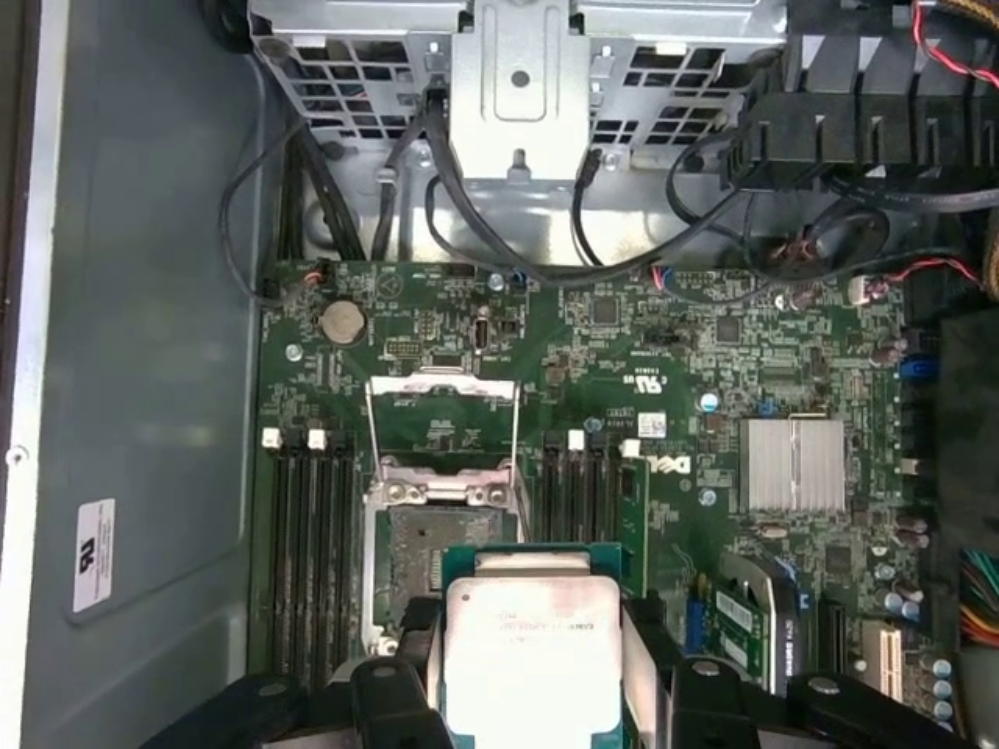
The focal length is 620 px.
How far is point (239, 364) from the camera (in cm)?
27.6
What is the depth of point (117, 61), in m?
0.181
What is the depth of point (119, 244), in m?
0.184
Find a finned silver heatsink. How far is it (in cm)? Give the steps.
Pixel: (792, 464)
Opposite edges: (740, 466), (845, 466)
Size in pixels = 845 − 740 = 105 px
Real size ≈ 4.7 cm
Depth = focal length × real size ÷ size in pixels = 620 × 4.7 ÷ 105 = 27.8 cm
